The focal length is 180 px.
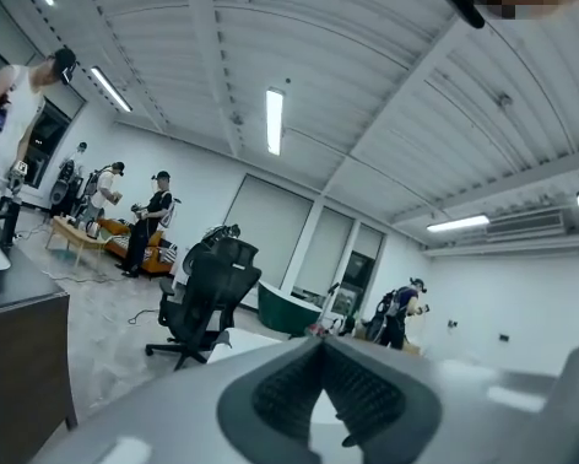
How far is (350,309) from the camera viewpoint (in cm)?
372.0

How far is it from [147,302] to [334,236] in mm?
3391

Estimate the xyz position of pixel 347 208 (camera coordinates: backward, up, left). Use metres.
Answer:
(-3.873, 0.535, -1.258)

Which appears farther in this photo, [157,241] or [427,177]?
[157,241]

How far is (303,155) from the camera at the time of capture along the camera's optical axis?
2.972m

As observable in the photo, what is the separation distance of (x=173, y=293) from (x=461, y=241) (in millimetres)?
4691

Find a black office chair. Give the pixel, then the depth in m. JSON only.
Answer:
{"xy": [211, 296], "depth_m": 1.182}

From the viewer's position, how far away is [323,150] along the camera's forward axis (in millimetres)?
2648

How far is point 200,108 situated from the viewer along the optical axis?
2.631 meters

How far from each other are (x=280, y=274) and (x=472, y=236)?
12.991 ft

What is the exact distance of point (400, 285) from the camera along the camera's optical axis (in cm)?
363.7

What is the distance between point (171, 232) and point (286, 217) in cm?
231.8

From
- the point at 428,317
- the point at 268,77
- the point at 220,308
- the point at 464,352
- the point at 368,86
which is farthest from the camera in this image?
the point at 428,317

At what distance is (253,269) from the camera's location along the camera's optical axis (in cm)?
130.6

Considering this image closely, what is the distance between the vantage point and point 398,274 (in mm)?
3672

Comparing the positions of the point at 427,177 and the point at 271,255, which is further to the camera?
the point at 271,255

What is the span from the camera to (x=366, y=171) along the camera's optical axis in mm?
2650

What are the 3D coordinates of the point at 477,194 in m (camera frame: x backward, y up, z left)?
(-1.682, 0.552, -2.435)
